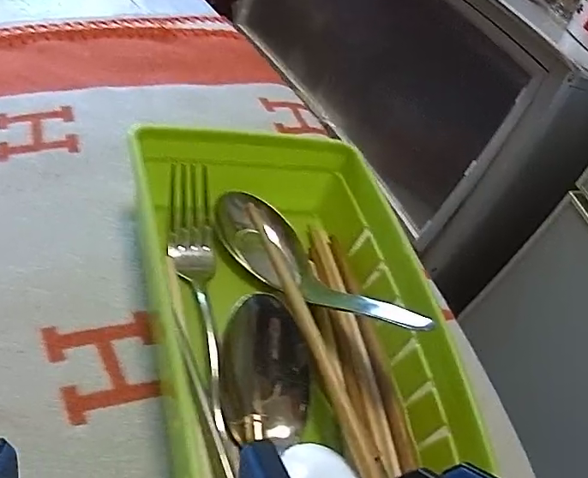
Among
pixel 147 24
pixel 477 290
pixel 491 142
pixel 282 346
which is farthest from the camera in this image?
pixel 477 290

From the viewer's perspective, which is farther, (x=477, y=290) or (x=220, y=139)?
(x=477, y=290)

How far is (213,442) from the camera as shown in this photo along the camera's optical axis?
0.181m

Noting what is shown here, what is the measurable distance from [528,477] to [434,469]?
0.278 ft

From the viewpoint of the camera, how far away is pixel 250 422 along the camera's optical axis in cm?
18.7

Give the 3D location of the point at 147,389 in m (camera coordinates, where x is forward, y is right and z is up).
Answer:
(0.195, -0.056, -0.059)

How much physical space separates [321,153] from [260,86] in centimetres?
12.9

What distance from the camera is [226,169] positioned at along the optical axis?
0.258 m

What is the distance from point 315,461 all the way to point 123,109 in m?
0.233

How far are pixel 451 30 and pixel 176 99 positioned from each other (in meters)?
0.424

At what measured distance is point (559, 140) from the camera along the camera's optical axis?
1.806ft

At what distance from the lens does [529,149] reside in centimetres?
55.6

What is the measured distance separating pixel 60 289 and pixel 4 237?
0.130 ft

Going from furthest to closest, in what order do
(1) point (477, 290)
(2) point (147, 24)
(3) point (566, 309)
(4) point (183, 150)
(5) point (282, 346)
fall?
(1) point (477, 290) > (3) point (566, 309) > (2) point (147, 24) > (4) point (183, 150) > (5) point (282, 346)

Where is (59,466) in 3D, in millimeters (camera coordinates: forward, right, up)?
(161, -81, -81)

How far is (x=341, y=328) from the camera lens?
24.3 centimetres

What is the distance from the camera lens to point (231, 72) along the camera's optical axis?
383 millimetres

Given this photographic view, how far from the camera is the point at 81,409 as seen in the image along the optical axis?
0.585ft

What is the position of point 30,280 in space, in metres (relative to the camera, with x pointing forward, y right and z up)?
(0.206, -0.113, -0.017)

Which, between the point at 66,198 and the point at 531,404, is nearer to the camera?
the point at 66,198

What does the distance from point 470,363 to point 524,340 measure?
1.202ft

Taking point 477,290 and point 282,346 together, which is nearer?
point 282,346

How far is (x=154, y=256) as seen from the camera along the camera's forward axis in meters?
0.182
